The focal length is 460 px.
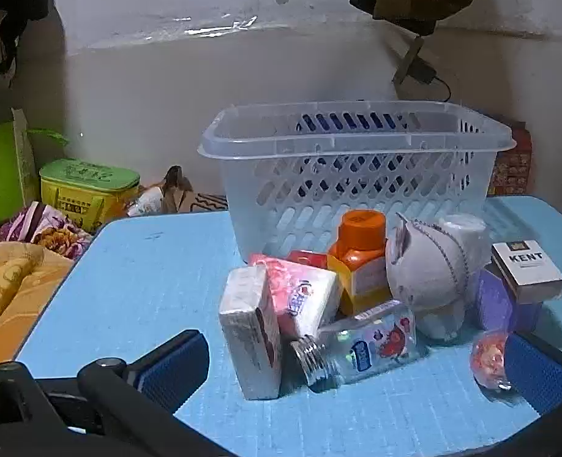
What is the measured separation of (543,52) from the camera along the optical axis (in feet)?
3.358

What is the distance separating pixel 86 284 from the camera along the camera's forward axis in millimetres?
419

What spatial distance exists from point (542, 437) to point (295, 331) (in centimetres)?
24.7

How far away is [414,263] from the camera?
279 mm

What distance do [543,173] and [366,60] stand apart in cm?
61.1

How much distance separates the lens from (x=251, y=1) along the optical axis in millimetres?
1043

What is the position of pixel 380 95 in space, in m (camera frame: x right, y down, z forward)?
(0.248, -0.343, 1.117)

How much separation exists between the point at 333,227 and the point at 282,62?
813 millimetres

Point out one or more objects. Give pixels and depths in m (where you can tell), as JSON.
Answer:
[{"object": "grey plush toy", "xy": [433, 271], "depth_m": 0.276}, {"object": "pink tissue pack", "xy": [304, 295], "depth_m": 0.312}, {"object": "orange-capped bottle", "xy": [359, 252], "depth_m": 0.320}, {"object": "blue table", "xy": [142, 280], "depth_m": 0.424}, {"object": "white carton", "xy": [252, 338], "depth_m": 0.254}, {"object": "clear plastic basket", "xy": [356, 157]}]

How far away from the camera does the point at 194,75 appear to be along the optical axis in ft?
3.685

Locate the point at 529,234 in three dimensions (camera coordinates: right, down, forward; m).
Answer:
(0.274, 0.006, 0.454)

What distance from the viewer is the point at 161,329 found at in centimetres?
34.9

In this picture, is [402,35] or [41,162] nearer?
[402,35]

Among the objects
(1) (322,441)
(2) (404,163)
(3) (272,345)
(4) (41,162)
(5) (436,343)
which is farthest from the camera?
(4) (41,162)

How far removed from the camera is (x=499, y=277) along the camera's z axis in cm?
28.3

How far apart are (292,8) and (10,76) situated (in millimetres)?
816

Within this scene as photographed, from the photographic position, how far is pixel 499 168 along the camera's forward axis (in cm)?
111.6

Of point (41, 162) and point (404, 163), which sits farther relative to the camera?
point (41, 162)
